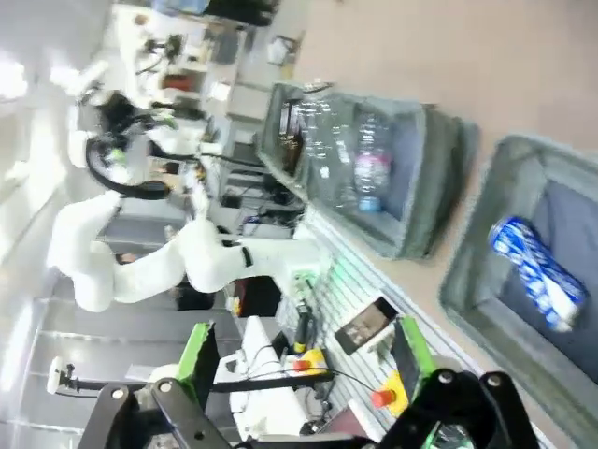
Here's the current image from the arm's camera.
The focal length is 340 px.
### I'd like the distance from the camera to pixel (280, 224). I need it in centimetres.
Estimated at 266.3 cm.

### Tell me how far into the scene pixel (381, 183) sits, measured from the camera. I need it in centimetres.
About 55.1 cm from the camera.

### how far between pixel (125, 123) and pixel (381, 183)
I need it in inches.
About 17.4 in.

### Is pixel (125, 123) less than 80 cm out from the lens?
Yep.

